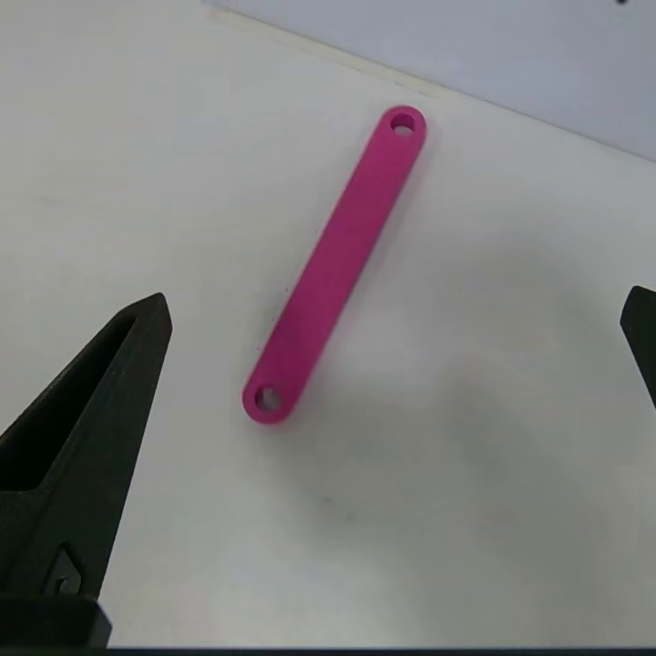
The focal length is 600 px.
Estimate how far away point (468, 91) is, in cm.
23.2
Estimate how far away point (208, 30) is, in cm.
24.4
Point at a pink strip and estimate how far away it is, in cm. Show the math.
Position in the image: (307, 320)
Opposite edges: (257, 420), (413, 108)
Span in pixels = √((413 - 257)² + (420 - 108)²) = 349 px
True span ≈ 12.9 cm
Distance from the camera = focal length × true span / span in pixels = 600 × 12.9 / 349 = 22.2 cm
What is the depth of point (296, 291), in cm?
21.0
